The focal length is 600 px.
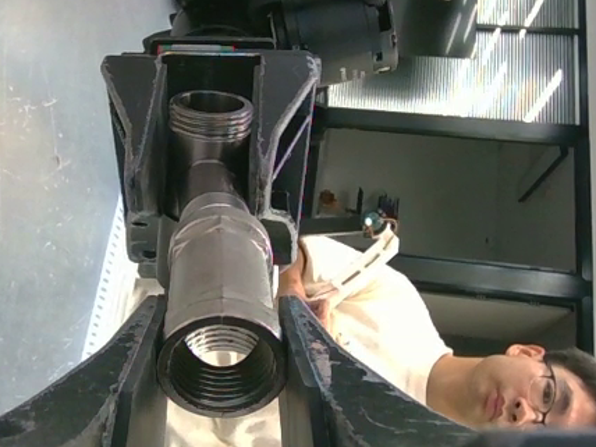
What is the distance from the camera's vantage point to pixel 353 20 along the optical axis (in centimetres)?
29.7

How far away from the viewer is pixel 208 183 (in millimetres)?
170

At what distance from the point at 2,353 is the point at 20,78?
22.6cm

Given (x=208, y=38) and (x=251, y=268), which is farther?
(x=208, y=38)

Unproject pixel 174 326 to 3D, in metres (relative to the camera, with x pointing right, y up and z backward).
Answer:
(-0.024, -0.020, -0.113)

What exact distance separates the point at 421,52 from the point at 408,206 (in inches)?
43.60

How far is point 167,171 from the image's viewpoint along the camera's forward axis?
7.20 inches

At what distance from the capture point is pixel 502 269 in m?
4.118

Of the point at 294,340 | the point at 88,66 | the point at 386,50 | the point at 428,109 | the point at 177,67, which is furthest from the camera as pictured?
the point at 428,109

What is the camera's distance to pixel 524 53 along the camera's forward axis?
14.391 ft

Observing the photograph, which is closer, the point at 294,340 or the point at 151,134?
the point at 294,340

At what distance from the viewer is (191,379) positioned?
0.396 feet

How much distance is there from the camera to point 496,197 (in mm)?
4352

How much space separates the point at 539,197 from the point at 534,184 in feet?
0.308

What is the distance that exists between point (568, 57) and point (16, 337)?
456.7 centimetres

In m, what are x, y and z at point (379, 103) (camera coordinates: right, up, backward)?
(0.563, 0.856, -4.391)

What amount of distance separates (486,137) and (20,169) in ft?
13.684

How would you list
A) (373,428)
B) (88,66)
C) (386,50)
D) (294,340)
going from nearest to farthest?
(373,428) → (294,340) → (386,50) → (88,66)

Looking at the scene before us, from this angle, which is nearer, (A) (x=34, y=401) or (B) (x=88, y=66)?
(A) (x=34, y=401)

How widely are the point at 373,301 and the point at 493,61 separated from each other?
3.777 meters

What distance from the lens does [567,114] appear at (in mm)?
4316

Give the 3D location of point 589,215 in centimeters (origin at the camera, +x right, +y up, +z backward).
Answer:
(183.1, 5.3, -403.2)

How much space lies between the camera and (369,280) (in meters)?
1.047
